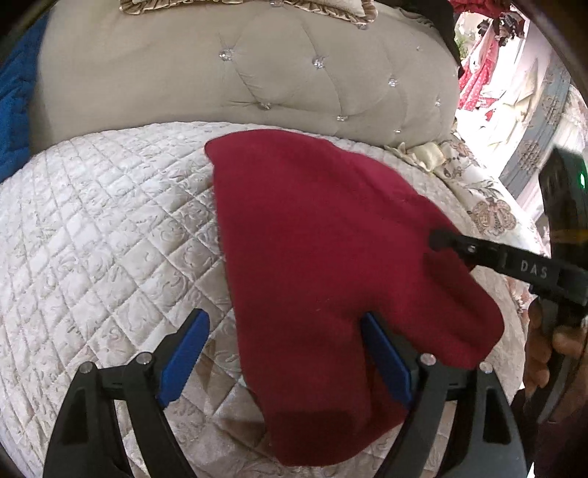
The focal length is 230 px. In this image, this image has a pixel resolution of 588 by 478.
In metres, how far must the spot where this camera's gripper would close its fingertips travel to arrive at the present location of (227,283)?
0.06

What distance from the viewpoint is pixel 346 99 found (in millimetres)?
346

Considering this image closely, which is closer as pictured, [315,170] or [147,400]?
[147,400]

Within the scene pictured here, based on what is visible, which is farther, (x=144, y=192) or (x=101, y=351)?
(x=144, y=192)

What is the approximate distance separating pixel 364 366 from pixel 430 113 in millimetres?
575

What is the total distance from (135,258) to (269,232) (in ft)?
0.38

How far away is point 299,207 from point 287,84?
30.4 cm

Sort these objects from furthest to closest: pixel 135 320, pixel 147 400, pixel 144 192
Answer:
pixel 144 192, pixel 135 320, pixel 147 400

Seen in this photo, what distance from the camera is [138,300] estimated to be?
0.14 meters

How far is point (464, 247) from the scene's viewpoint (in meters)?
0.13

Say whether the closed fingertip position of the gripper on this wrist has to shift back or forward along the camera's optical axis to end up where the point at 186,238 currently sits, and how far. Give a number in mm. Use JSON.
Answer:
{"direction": "forward", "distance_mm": 50}

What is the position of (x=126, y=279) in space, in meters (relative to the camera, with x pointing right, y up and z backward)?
(-0.124, -0.022, -0.145)

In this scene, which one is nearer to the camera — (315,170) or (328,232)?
(328,232)

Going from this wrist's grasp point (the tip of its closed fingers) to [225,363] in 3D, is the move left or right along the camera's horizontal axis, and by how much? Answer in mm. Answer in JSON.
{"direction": "left", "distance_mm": 38}

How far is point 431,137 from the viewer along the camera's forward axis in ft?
1.46

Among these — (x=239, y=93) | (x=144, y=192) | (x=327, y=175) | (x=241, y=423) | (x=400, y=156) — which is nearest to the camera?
(x=241, y=423)

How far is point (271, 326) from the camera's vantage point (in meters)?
0.11

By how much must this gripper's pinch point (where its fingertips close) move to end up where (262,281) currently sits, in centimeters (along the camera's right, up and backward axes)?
(-1.2, 1.8, 0.4)

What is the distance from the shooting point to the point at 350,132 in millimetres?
416

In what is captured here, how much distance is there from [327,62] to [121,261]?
1.380 ft

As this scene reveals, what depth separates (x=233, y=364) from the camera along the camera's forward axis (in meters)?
0.13

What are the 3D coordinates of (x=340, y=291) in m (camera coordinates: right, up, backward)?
(0.031, -0.023, -0.123)

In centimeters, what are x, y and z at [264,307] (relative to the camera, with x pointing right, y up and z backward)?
(-1.1, -3.1, -12.0)

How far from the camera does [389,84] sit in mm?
322

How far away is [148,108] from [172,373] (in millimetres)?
427

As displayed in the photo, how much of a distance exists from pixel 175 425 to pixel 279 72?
458 mm

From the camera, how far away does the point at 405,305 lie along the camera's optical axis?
0.412ft
